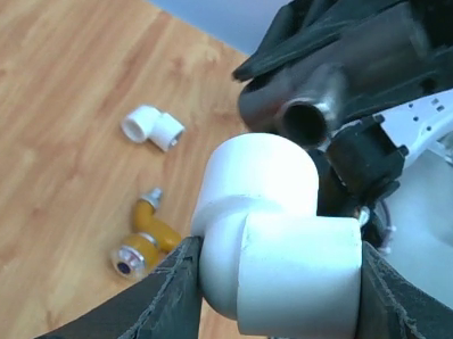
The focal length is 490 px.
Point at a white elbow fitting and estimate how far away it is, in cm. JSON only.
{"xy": [280, 263], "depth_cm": 12.2}
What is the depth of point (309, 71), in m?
0.203
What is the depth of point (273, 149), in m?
0.146
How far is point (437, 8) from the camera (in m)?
0.237
